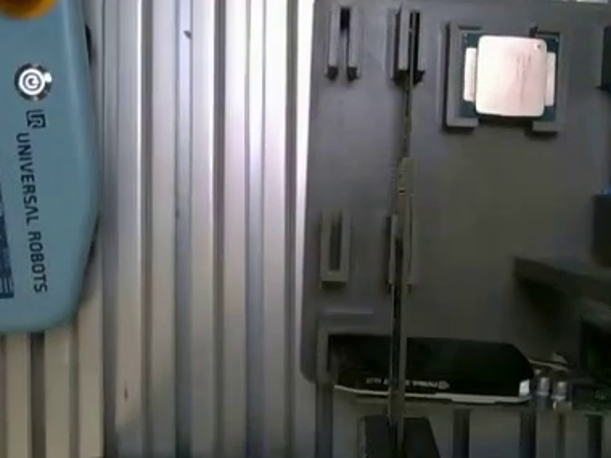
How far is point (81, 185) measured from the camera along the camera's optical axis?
322mm

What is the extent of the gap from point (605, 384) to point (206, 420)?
21.2cm

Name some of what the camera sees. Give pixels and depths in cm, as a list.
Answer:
- green expansion card (476, 380): 27.7 cm
- ram (397, 219): 33.9 cm
- square silver processor (507, 76): 33.2 cm
- grey parts tray (476, 237): 34.8 cm

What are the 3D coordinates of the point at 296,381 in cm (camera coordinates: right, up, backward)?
(-0.5, -8.7, -35.8)

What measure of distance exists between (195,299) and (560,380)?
196 millimetres

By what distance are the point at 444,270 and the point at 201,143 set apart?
152 millimetres

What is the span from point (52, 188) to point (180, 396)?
132 millimetres

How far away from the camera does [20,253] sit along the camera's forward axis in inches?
12.77

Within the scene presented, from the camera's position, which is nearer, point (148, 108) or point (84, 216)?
point (84, 216)

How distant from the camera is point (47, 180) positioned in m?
0.32

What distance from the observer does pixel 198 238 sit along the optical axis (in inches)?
14.05

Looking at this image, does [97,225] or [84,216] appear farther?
[97,225]

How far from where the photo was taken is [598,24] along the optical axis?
34.4 centimetres

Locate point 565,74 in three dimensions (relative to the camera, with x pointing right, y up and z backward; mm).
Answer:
(141, 84, -336)

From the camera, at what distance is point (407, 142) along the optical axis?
13.55 inches

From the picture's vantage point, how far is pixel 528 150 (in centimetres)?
34.6

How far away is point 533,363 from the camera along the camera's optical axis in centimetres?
30.8
